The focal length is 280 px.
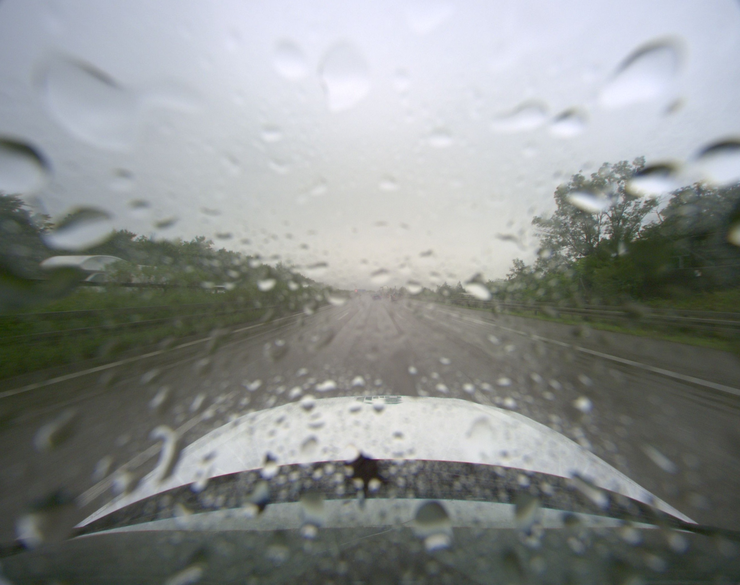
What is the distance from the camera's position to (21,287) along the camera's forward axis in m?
6.86

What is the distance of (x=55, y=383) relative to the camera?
204 inches

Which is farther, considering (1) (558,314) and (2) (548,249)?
(2) (548,249)

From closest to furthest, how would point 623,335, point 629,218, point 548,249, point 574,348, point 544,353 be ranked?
1. point 544,353
2. point 574,348
3. point 623,335
4. point 629,218
5. point 548,249

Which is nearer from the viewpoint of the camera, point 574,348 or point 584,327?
point 574,348

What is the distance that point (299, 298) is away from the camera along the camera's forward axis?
2535 centimetres

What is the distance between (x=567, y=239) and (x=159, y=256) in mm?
54901

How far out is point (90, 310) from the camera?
294 inches

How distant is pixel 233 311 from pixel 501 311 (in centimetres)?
1733

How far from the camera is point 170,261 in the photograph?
39181 mm

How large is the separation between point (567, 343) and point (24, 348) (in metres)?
12.7

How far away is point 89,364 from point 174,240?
44.1m

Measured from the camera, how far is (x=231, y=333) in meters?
11.4

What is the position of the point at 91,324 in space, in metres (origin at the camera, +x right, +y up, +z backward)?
(-7.35, -0.85, -7.18)

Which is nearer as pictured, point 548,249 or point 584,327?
point 584,327

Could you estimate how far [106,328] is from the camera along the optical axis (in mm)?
7230

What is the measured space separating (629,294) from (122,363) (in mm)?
18891

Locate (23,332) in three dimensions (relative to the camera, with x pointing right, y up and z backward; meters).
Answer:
(-7.10, -0.83, -5.59)

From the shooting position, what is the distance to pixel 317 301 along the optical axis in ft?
102

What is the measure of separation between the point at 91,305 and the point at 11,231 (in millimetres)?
24372

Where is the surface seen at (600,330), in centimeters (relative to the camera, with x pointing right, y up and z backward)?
(861, -149, -1059)

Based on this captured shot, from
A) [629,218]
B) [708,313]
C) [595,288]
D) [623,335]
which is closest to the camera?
[708,313]

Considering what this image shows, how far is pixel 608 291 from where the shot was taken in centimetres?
1389
